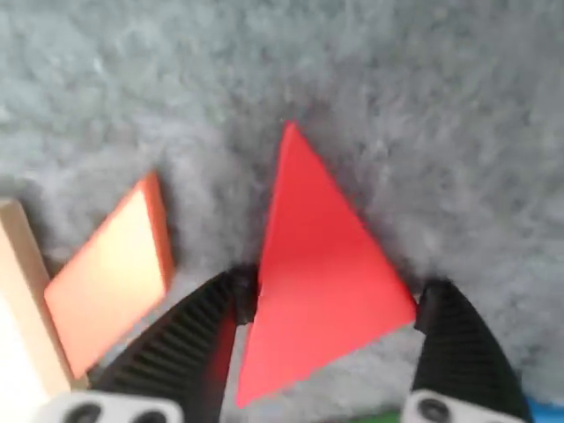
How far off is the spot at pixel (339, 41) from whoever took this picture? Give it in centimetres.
9.1 centimetres
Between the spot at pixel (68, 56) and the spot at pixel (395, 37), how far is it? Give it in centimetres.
7.6 centimetres
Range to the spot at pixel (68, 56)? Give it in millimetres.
94 millimetres
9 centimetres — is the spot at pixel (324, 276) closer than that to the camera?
No
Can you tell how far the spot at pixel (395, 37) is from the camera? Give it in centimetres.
9.0 centimetres
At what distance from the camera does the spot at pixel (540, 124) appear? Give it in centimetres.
9.7 centimetres
